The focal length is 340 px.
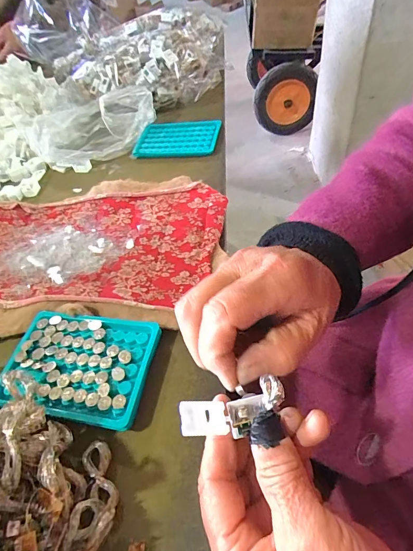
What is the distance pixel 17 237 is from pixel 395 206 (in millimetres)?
434

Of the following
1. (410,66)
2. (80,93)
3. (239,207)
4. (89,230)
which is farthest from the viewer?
(239,207)

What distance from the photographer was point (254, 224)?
1407 millimetres

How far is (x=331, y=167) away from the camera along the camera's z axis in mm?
1405

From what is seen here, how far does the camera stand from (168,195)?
45.5cm

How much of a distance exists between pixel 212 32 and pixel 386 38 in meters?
0.55

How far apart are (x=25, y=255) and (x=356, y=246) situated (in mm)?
365

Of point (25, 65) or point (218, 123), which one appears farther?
point (25, 65)

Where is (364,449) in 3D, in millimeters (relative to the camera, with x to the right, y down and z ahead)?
(133, 146, 288)

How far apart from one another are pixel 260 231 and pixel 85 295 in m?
1.12

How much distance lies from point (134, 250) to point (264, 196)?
1204 millimetres

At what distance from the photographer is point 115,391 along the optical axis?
11.13 inches

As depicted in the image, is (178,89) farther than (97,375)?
Yes

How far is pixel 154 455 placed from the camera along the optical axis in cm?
26.3

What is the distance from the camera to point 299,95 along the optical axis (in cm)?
164.0

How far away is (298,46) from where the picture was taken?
5.179 feet

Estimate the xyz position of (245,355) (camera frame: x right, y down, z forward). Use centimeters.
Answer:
(2.2, 4.5, 19.2)

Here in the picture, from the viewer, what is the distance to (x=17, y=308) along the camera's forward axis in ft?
1.20

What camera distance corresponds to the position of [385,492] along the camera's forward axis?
0.25 metres

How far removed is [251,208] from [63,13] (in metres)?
0.90

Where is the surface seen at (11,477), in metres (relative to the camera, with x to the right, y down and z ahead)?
(-0.119, 0.123, 0.209)

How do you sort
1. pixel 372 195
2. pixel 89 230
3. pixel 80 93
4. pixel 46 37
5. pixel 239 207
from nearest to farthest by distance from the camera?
pixel 372 195, pixel 89 230, pixel 80 93, pixel 46 37, pixel 239 207

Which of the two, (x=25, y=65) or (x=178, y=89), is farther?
(x=25, y=65)
